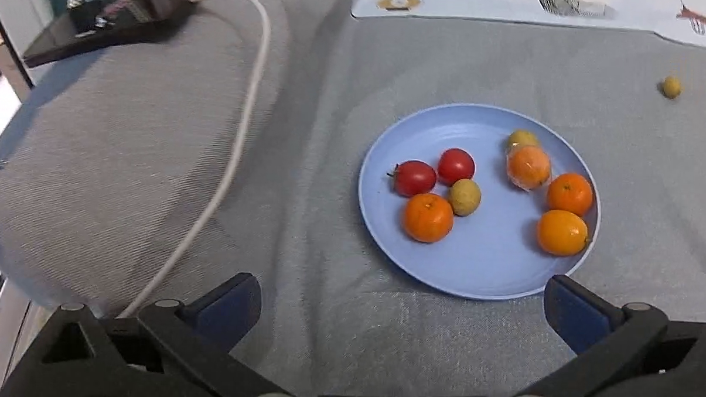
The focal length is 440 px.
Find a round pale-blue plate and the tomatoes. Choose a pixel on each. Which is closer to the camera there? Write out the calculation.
Round pale-blue plate: pixel (494, 279), depth: about 31.2 cm
Tomatoes: pixel (414, 177), depth: about 34.9 cm
Depths: 31.2 < 34.9
Answer: round pale-blue plate
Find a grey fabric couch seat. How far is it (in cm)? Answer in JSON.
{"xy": [477, 62], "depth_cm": 49.5}
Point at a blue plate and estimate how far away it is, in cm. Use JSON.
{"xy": [465, 285], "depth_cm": 30.8}
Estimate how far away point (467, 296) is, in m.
0.294
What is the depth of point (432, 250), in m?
0.327
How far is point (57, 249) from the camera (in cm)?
15.2
